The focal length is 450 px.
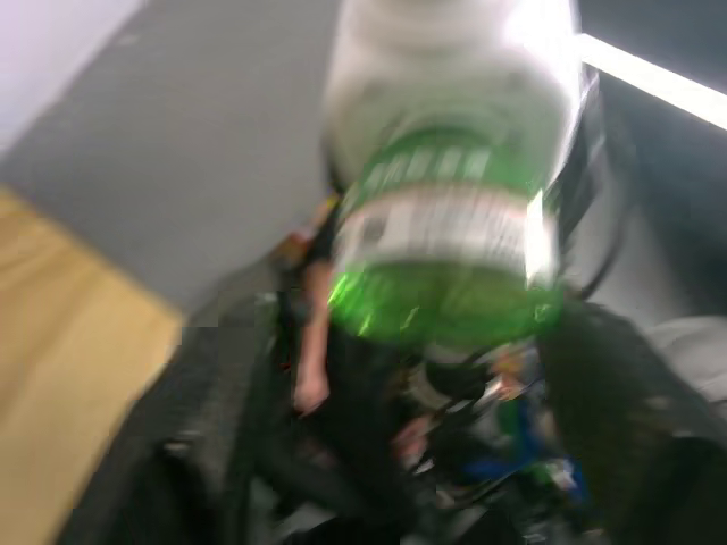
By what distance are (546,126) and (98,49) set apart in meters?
0.689

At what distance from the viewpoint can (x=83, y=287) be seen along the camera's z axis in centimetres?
47.0

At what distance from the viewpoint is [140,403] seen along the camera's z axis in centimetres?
6.3

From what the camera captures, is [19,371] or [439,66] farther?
[19,371]

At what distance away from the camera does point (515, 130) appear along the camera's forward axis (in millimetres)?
81

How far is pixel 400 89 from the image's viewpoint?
0.287 feet

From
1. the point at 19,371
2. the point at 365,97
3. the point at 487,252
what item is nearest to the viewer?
the point at 487,252

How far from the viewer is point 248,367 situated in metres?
0.069

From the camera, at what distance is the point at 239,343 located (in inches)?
2.89

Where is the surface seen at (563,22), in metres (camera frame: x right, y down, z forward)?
(0.037, -0.045, 0.082)

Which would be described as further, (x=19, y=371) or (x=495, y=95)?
(x=19, y=371)

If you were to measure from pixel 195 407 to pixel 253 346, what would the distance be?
14 millimetres

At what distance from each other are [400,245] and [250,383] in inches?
1.20

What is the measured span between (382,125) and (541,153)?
0.103 feet

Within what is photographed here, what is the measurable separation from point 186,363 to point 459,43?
7.1cm

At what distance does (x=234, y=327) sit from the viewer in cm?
7.7

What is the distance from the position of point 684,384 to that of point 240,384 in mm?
64

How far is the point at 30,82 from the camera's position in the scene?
50.6 cm

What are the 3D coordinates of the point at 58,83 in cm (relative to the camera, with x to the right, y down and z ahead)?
(-38.9, -23.8, 58.1)

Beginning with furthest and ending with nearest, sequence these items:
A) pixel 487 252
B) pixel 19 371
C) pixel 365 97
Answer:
pixel 19 371
pixel 365 97
pixel 487 252

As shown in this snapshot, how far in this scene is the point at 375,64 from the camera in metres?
0.086

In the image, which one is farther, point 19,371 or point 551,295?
point 19,371

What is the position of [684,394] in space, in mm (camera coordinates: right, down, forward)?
(45, 18, 63)
